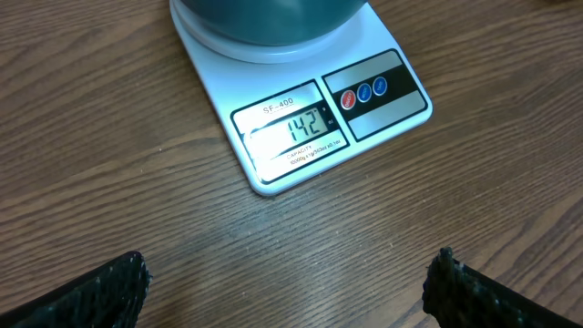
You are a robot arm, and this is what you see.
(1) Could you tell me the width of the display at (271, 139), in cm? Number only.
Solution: 2.0
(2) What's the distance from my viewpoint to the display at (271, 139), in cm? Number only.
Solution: 20.3
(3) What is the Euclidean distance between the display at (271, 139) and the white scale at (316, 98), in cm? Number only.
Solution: 4.5
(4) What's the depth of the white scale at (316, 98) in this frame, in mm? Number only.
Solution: 214
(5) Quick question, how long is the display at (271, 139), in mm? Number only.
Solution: 57
